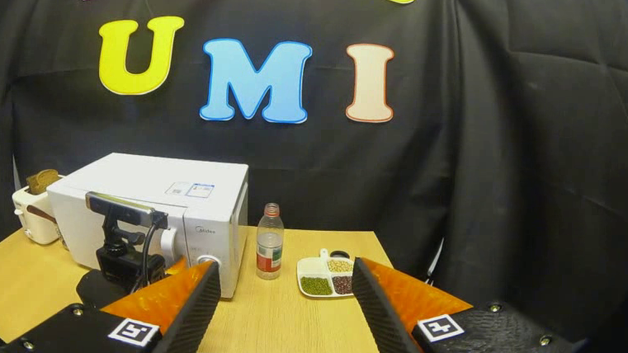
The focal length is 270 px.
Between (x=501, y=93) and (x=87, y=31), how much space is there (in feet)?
4.809

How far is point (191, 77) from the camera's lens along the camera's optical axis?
709 mm

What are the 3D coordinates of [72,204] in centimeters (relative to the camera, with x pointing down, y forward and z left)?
(7.6, 34.7, 46.0)

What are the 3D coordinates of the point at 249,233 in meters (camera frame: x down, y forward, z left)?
(0.197, 0.757, 0.188)

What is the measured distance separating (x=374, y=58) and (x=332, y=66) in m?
0.154

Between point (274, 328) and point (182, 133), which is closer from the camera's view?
point (274, 328)

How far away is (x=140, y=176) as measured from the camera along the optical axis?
49.2cm

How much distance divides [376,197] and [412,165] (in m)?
0.182

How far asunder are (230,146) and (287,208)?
305mm

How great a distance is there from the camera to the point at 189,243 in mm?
405

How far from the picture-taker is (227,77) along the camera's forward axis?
73.4 cm

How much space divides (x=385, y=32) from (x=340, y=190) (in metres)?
0.653

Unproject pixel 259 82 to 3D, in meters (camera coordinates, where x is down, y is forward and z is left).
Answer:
(-0.330, 0.759, 0.165)

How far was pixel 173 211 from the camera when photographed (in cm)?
38.8

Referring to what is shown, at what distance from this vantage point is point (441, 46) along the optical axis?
2.615 ft

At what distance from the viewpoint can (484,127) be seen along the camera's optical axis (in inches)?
27.99

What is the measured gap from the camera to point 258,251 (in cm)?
55.2

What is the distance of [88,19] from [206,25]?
1.662ft

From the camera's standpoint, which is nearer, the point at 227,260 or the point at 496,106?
the point at 227,260

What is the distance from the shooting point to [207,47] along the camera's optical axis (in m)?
0.688
